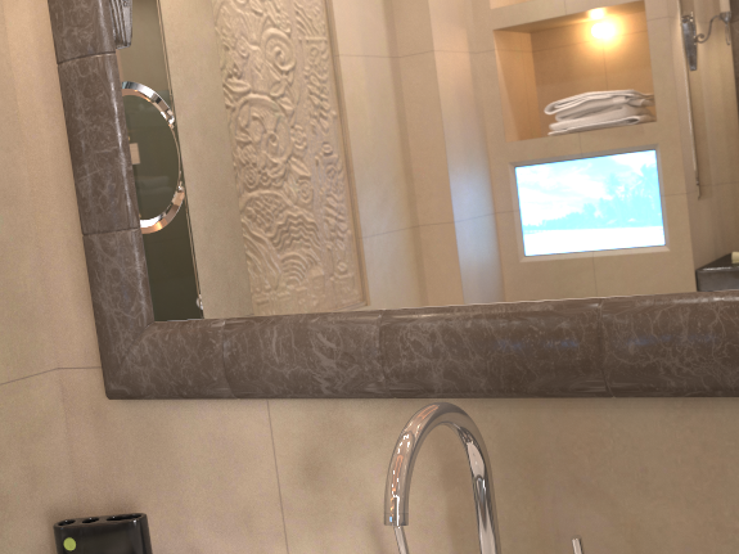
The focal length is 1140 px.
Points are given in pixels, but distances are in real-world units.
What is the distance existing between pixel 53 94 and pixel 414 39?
555 millimetres

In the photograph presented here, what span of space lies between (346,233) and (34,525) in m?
0.62

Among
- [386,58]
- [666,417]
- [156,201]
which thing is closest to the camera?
[666,417]

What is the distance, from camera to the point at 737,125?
1.04 meters

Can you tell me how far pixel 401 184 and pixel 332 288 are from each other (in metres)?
0.15

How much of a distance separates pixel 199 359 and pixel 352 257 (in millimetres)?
247

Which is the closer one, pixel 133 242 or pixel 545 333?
pixel 545 333

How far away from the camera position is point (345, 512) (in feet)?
4.42

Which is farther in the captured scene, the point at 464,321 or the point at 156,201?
the point at 156,201

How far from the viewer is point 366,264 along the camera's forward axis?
126 centimetres

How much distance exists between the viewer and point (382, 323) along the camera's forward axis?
1.25 metres

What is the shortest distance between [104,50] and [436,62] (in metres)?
0.46

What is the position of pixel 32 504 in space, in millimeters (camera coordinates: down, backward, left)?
(306, -1510, 452)

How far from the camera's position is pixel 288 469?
138 cm

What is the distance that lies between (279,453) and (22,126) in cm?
57

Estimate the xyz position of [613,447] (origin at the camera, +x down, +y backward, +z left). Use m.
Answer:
(0.17, -1.16, -0.25)

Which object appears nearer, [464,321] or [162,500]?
[464,321]

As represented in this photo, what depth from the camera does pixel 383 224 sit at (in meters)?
1.24

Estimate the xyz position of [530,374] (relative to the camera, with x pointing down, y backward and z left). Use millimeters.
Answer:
(99, -1160, -162)

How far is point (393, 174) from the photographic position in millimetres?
1229

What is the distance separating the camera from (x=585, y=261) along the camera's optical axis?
113cm

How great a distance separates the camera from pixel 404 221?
4.04ft

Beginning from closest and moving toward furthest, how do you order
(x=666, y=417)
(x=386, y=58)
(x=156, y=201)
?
1. (x=666, y=417)
2. (x=386, y=58)
3. (x=156, y=201)
